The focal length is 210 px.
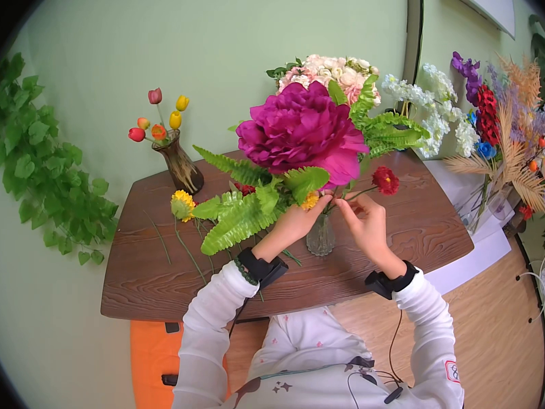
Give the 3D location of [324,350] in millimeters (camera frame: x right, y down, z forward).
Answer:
(130, 371, 425)

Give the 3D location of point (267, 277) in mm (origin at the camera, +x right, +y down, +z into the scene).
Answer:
(-10, 128, 351)

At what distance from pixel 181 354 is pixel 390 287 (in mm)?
375

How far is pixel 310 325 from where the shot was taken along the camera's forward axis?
50.5 cm

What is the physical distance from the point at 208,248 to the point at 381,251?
0.831 feet

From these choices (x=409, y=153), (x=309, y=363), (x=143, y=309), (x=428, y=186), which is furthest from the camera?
(x=409, y=153)

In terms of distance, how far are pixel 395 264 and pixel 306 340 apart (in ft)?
1.180

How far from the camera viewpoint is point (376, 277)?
1.092ft

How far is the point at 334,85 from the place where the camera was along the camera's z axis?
236 millimetres

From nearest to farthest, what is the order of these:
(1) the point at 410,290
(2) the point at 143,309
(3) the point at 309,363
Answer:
(1) the point at 410,290 → (3) the point at 309,363 → (2) the point at 143,309

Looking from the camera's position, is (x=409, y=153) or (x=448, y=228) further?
(x=409, y=153)

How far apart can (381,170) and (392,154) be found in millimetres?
581

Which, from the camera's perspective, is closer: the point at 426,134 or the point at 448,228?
the point at 426,134

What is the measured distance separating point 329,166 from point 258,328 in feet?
3.521

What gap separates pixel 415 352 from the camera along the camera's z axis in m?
0.228

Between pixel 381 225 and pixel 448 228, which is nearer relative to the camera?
pixel 381 225

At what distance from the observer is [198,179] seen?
2.149 ft

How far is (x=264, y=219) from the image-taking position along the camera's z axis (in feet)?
0.820

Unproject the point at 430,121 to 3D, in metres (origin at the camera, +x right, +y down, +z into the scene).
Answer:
(0.559, -0.308, 0.548)

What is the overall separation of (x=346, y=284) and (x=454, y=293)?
1.139 metres

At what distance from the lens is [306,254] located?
491 mm

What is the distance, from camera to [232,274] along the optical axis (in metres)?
0.315

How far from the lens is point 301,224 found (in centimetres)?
33.3
